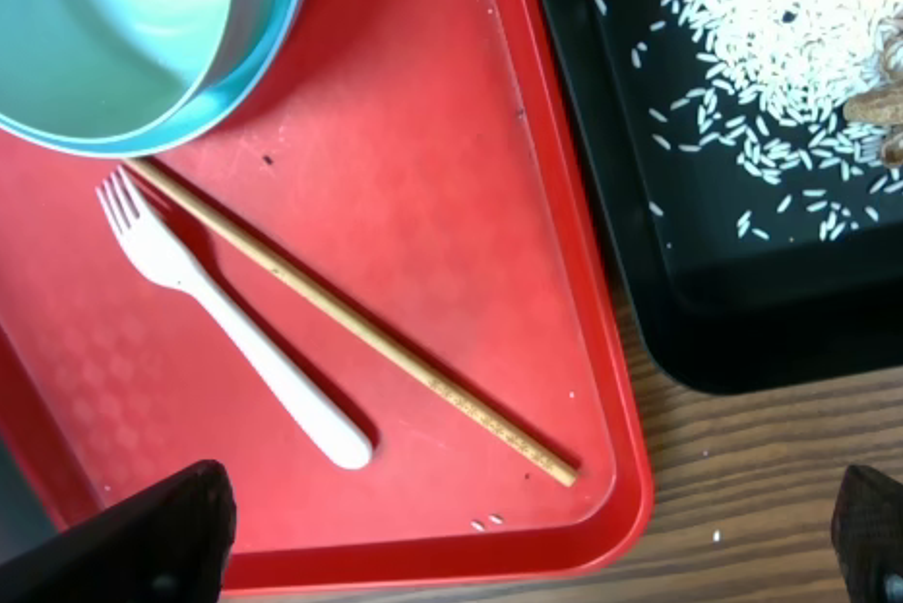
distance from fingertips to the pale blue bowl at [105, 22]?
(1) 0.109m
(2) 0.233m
2
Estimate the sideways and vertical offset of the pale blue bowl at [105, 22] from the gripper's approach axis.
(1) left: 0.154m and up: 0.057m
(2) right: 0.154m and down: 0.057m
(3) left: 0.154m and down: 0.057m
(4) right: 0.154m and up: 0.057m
1
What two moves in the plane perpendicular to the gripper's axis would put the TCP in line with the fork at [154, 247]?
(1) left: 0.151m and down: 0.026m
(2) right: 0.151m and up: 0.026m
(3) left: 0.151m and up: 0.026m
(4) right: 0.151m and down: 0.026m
1
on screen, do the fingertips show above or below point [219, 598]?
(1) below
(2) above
2
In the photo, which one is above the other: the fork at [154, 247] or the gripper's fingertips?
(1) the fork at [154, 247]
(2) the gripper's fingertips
1
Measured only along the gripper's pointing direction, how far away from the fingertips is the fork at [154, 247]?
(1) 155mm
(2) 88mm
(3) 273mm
1
